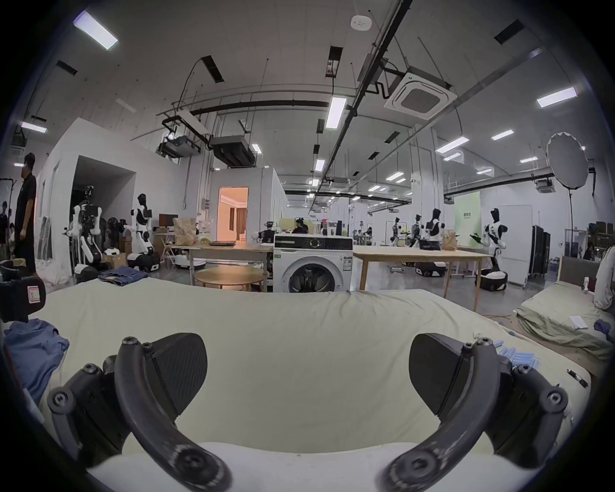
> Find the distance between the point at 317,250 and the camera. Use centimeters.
129.9 centimeters
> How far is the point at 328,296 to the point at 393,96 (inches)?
134.1 inches
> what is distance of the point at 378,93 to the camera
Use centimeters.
253.2 centimeters
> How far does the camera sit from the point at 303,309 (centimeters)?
68.4 centimeters
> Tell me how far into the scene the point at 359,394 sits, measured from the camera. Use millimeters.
265 millimeters
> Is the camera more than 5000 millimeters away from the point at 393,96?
No
